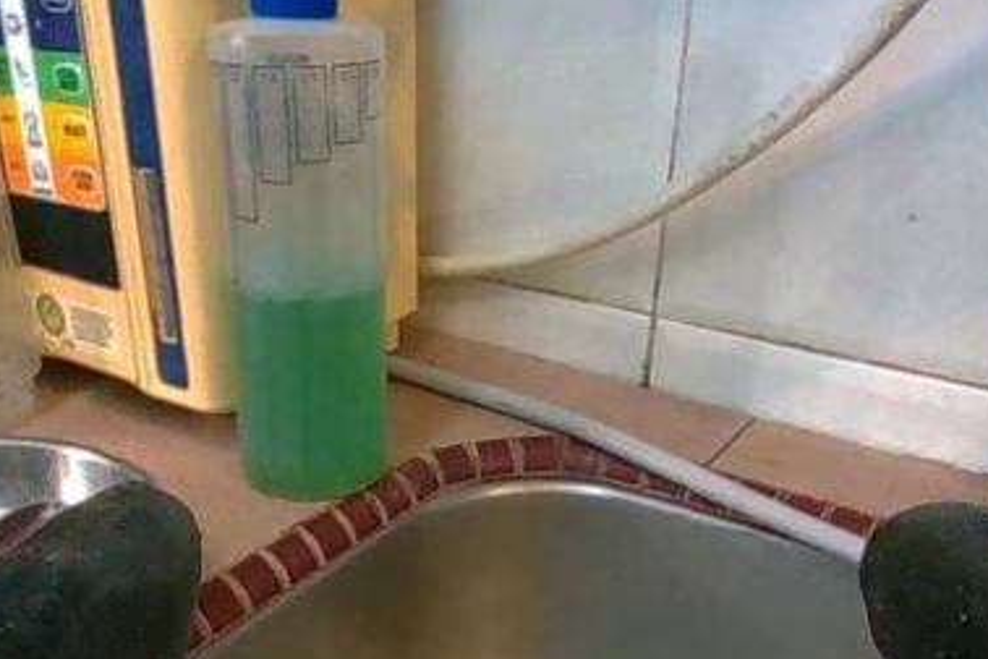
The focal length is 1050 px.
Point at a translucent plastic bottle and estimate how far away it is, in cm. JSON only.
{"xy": [307, 247], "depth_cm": 36.3}
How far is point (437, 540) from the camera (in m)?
0.433
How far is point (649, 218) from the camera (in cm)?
46.0
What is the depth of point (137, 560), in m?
0.084
